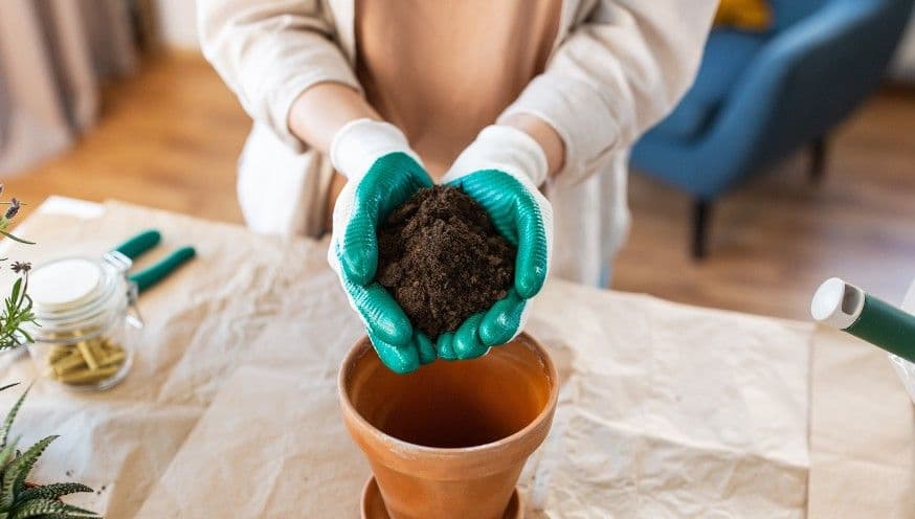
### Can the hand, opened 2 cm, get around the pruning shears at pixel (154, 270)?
no

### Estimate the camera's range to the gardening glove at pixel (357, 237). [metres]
The camera is 0.935 m from the gardening glove at pixel (357, 237).

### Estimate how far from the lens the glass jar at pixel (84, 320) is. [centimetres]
Approximately 103.2 cm.

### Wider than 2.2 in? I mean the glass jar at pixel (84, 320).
yes

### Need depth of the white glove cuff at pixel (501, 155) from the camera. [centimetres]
The white glove cuff at pixel (501, 155) sits about 104.2 cm away.

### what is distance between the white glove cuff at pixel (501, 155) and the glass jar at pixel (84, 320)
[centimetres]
Around 36.2 cm, point to point.

